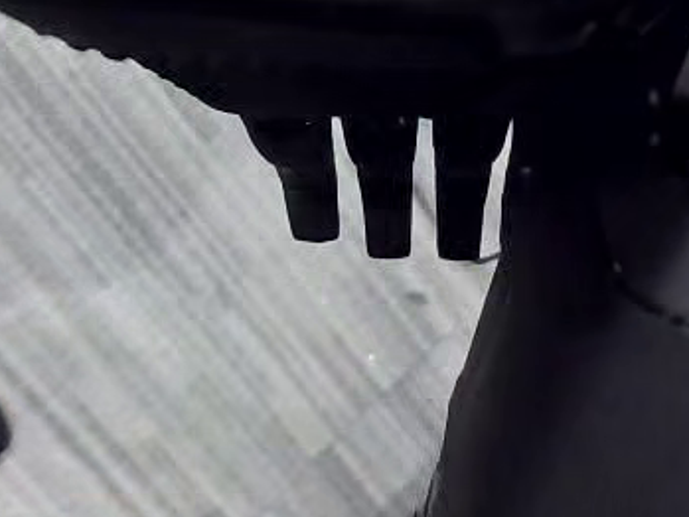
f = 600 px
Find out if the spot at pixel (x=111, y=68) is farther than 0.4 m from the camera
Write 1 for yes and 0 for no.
1
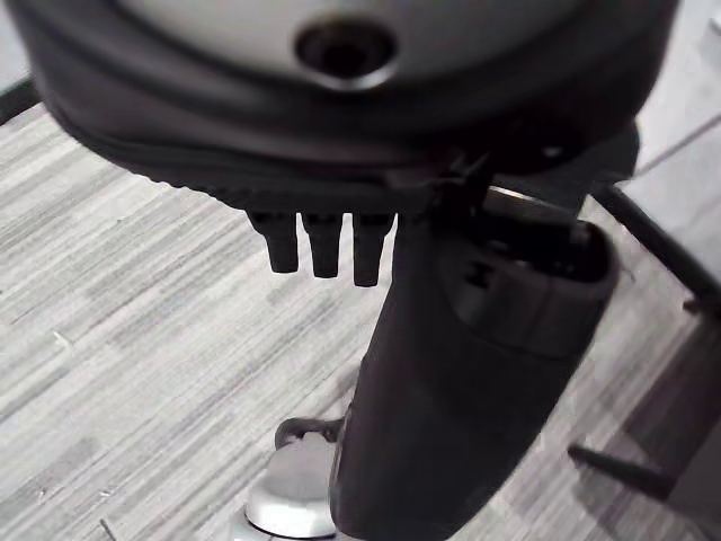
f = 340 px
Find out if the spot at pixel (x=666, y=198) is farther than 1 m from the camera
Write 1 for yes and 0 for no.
0
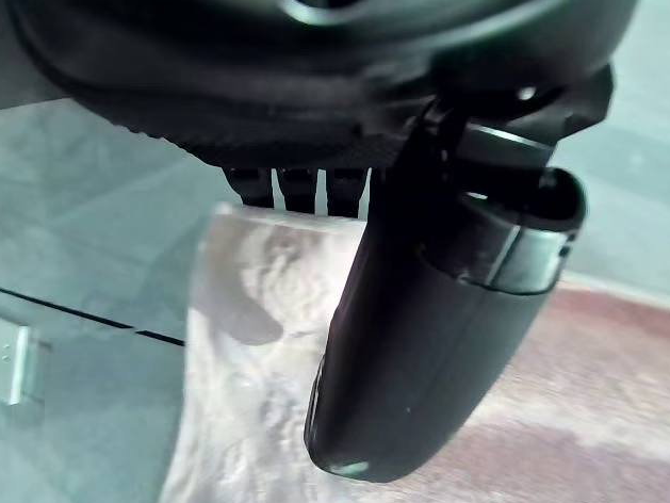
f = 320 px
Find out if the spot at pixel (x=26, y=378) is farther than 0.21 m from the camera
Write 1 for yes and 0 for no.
1
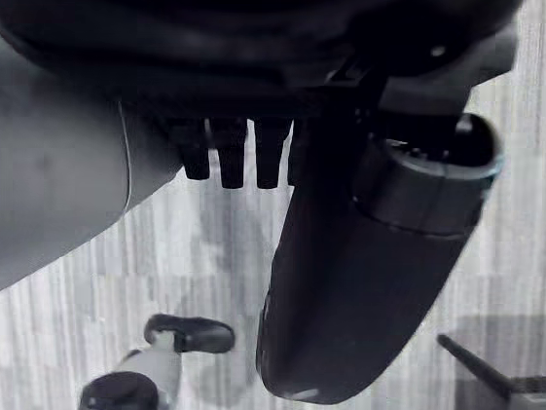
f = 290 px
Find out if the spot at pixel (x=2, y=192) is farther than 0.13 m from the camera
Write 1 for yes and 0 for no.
0
